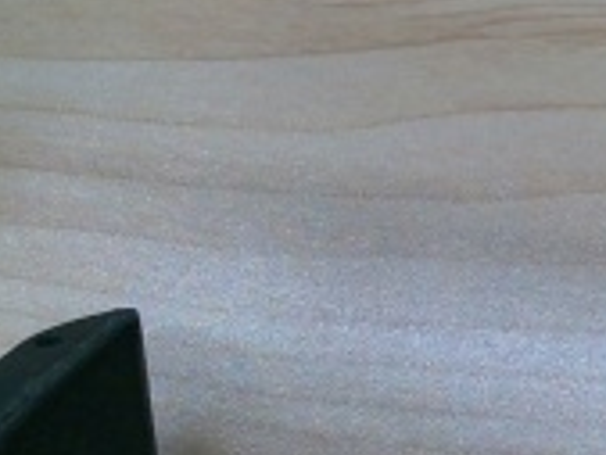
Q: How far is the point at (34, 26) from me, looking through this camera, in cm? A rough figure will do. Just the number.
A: 15
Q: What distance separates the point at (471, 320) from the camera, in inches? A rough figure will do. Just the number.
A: 4
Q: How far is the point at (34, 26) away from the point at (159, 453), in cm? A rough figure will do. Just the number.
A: 8
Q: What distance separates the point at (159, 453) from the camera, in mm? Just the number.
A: 101
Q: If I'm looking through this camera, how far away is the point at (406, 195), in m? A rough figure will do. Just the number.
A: 0.12
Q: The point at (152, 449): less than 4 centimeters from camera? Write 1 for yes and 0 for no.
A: 0
